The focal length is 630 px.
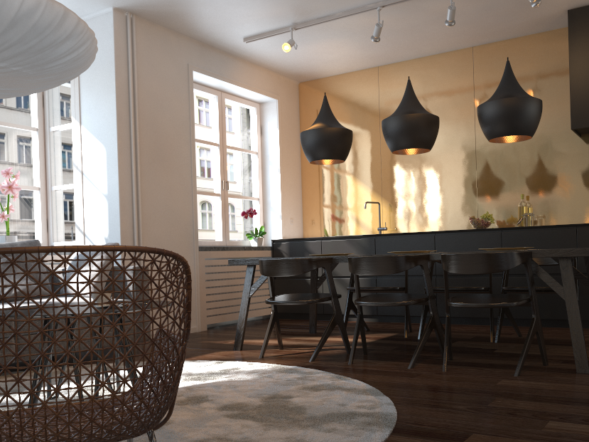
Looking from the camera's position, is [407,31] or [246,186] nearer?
[407,31]

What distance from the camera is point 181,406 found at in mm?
2829

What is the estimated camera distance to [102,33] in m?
5.42

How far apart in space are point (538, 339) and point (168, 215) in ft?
11.2

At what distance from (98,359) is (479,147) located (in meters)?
4.83

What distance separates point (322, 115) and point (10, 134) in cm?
5159

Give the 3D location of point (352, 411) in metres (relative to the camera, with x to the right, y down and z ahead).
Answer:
(0.25, 0.81, 2.64)

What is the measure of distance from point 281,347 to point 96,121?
2.52 m

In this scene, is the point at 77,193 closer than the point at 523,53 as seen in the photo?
Yes

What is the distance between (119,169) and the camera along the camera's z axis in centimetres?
528

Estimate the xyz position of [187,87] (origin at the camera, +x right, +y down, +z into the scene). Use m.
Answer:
(-1.01, -1.25, 6.05)

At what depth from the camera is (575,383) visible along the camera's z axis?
3092 mm

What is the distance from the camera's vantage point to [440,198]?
6.70 metres

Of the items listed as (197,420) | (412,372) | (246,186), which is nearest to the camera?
(197,420)

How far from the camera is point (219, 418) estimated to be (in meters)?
2.60

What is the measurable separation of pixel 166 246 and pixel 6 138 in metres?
50.3

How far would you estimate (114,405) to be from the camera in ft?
5.18

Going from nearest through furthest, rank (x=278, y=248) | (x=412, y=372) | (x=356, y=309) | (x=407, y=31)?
(x=412, y=372) < (x=356, y=309) < (x=407, y=31) < (x=278, y=248)

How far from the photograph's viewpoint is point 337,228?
290 inches

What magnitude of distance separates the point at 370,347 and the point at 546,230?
2.04m

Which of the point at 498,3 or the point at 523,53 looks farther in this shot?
the point at 523,53

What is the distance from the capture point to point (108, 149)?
5343 mm

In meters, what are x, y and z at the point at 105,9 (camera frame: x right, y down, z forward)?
(-1.57, -1.75, 5.38)
